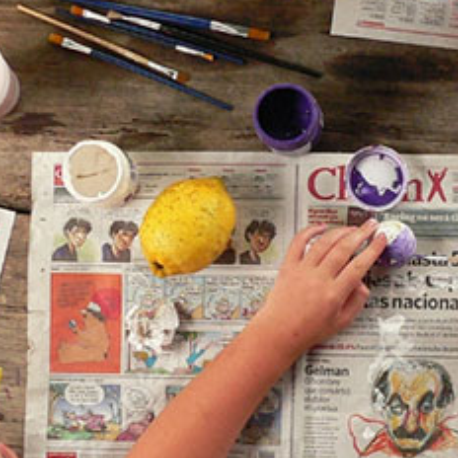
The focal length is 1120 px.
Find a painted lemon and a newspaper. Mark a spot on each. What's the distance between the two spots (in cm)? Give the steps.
Painted lemon: at (188, 226), depth ≈ 101.5 cm
Newspaper: at (332, 383), depth ≈ 108.8 cm
Offset across the image ≈ 20.1 cm
Depth offset = 108.8 - 101.5 = 7.3 cm
Straight-line distance = √(offset across the image² + depth offset²) = √(20.1² + 7.3²) = 21.4 cm
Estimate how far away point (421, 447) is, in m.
1.079
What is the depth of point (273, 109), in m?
1.069
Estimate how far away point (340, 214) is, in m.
1.097
